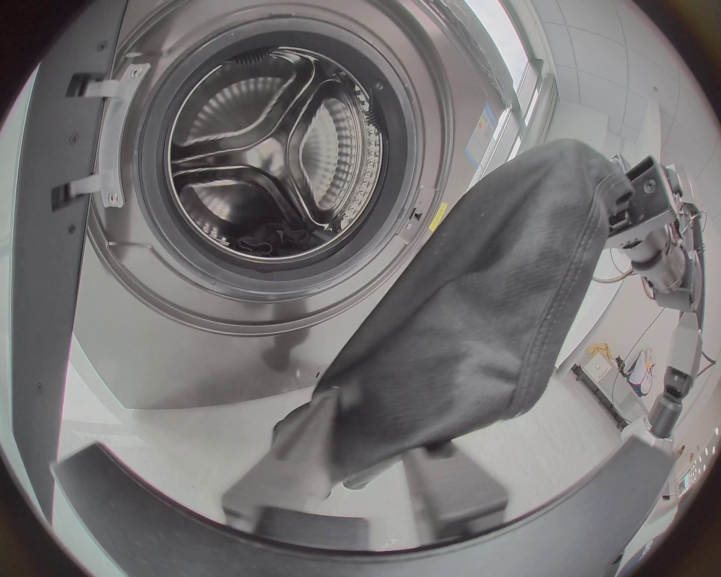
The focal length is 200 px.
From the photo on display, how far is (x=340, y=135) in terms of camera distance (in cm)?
42.1

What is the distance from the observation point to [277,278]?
255 millimetres

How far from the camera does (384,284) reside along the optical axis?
36.0 centimetres

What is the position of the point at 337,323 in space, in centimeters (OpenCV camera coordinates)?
(-4.4, 6.6, 35.2)

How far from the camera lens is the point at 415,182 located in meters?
0.258

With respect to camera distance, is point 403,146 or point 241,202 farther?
point 241,202

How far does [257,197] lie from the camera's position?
40.5 centimetres

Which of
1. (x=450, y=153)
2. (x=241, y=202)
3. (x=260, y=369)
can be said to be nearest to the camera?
(x=450, y=153)

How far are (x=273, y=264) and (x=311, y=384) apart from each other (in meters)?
0.301

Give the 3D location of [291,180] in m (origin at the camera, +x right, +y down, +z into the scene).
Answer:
(-0.166, -0.257, 0.417)

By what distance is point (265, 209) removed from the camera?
433 millimetres

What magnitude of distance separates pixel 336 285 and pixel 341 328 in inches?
3.96

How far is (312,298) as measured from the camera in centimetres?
29.9

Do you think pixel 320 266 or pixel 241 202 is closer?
pixel 320 266

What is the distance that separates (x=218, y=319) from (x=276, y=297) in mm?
87

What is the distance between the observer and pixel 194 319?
200mm

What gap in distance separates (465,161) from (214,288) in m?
0.418
